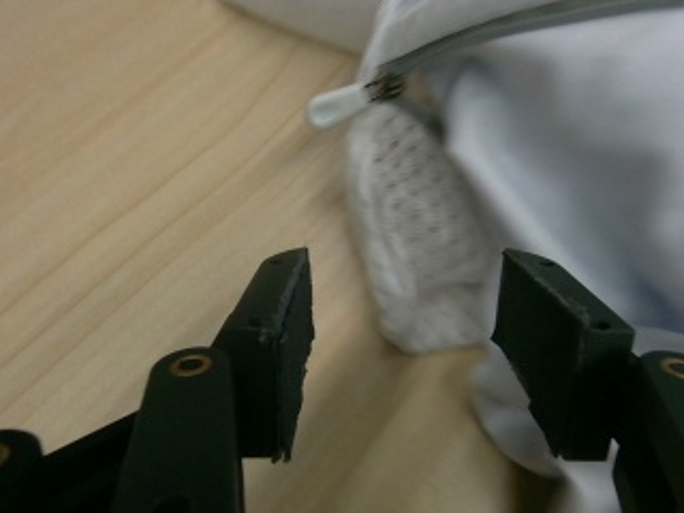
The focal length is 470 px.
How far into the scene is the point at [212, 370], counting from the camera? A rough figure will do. about 0.07 metres
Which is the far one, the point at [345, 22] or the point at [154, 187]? the point at [345, 22]
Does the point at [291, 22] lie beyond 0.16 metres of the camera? yes
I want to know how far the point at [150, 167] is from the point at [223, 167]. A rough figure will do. about 0.03 metres
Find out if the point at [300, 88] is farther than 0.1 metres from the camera yes
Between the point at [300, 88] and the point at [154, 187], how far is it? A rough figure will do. about 0.07 metres
